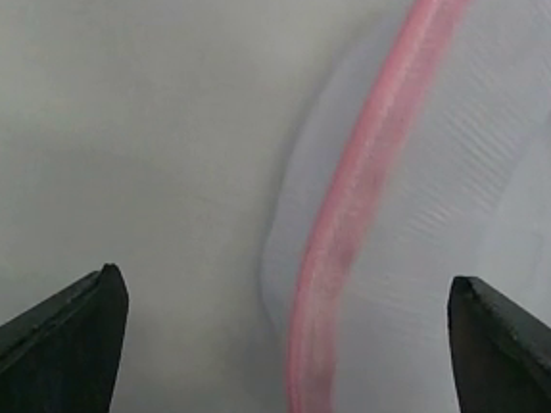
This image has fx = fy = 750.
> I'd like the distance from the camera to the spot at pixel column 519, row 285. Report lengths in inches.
10.1 inches
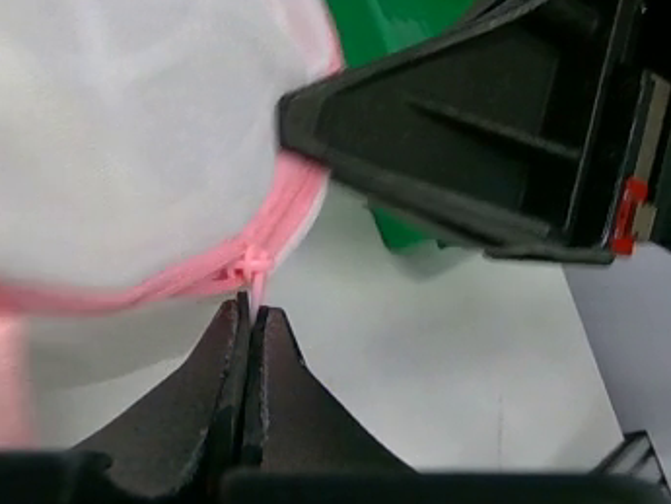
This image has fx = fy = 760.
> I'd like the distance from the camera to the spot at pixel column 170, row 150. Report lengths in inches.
5.6 inches
